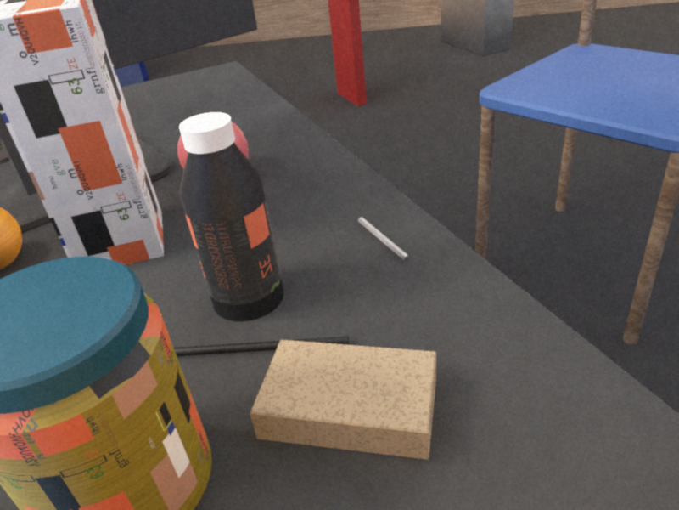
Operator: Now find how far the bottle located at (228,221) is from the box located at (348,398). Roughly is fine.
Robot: approximately 13 cm
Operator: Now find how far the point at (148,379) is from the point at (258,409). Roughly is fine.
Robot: approximately 8 cm
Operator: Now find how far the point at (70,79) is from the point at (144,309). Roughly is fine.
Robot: approximately 22 cm
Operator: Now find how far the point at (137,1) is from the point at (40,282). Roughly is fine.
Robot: approximately 44 cm
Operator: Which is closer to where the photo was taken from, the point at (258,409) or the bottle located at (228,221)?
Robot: the point at (258,409)
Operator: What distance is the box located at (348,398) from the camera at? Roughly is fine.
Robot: approximately 29 cm
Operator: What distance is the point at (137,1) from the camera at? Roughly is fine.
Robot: approximately 57 cm
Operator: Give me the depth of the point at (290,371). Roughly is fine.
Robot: approximately 31 cm
